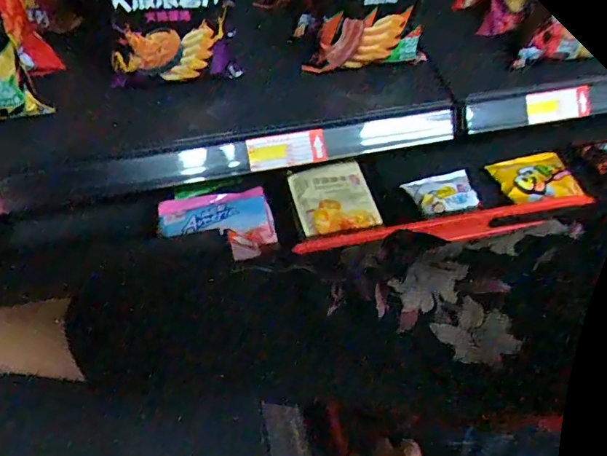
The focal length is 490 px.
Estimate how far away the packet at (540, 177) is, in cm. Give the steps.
Edge pixels: (484, 167), (584, 193)
Physical span ≈ 19.5 cm
Span in the image = √((584 − 484)² + (193 − 167)²) = 103 px
Depth = focal length × physical span ÷ span in the image = 490 × 19.5 ÷ 103 = 92.8 cm
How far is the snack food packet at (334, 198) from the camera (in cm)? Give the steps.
Edge pixels: (294, 206), (370, 190)
Physical span ≈ 13.3 cm
Span in the image = √((370 − 294)² + (206 − 190)²) = 78 px
Depth = focal length × physical span ÷ span in the image = 490 × 13.3 ÷ 78 = 83.6 cm
